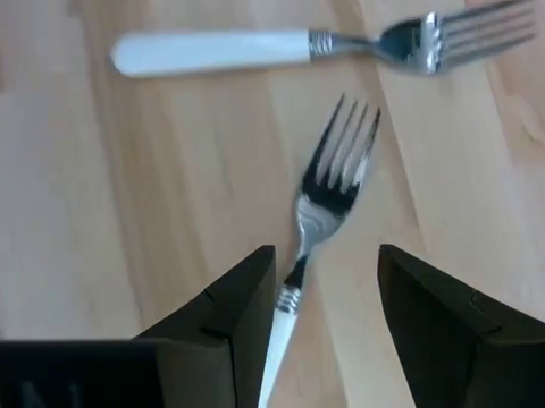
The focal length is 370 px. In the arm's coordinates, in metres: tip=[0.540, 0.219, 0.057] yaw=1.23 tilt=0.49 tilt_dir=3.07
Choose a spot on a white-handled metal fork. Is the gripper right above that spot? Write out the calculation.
White-handled metal fork: at (319, 210)
Going straight down, the gripper lands at: (340, 257)
Gap right in the image ≈ -0.008 m
Gap up in the image ≈ 0.019 m
Image right, in the arm's axes = (cos(yaw), sin(yaw)) = (cos(1.23), sin(1.23)) = (0.334, 0.942)
Image up, in the arm's axes = (-sin(yaw), cos(yaw)) = (-0.942, 0.334)
Move = gap right · image right + gap up · image up = -0.008 · (0.334, 0.942) + 0.019 · (-0.942, 0.334) = (-0.021, -0.001) m
Goal = tip + move = (0.540, 0.219) + (-0.021, -0.001) = (0.519, 0.218) m
Length of the move = √((-0.021)² + (-0.001)²) = 0.021 m
Lined up (within 0.02 m)? 0.021 ≥ 0.02, so no
